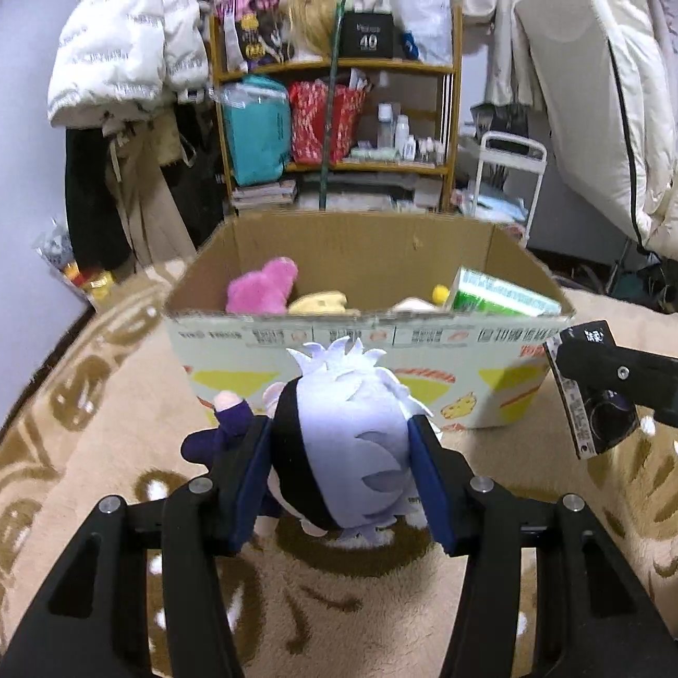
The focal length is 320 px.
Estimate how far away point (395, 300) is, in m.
0.311
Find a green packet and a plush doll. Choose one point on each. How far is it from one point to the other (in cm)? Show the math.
Green packet: pixel (480, 292), depth ~ 17.3 cm
Plush doll: pixel (262, 290), depth ~ 23.5 cm
Gap in the image plane ~ 14.0 cm
Depth gap = 23.5 - 17.3 = 6.2 cm
Straight-line distance = sqrt(gap in the image plane**2 + depth gap**2) = sqrt(14.0**2 + 6.2**2) = 15.3 cm
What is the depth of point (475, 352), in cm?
16.9
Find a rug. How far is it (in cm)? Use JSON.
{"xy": [332, 608], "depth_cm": 14.3}
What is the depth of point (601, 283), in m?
0.920
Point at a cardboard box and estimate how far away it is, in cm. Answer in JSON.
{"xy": [476, 370], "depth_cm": 17.9}
